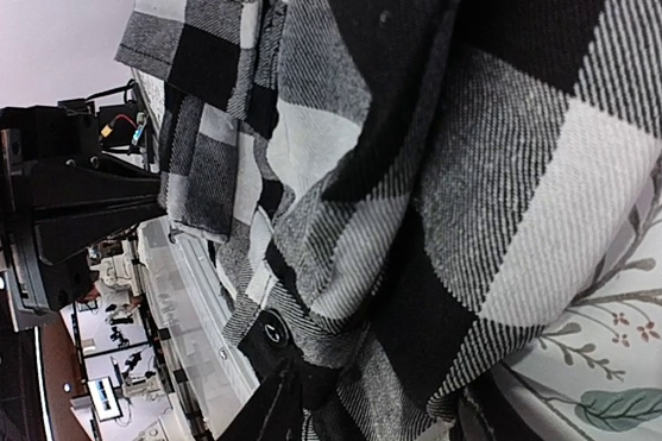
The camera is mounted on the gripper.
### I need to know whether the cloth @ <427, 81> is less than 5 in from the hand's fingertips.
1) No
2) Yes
2)

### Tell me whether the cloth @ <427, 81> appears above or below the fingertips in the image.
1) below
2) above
2)

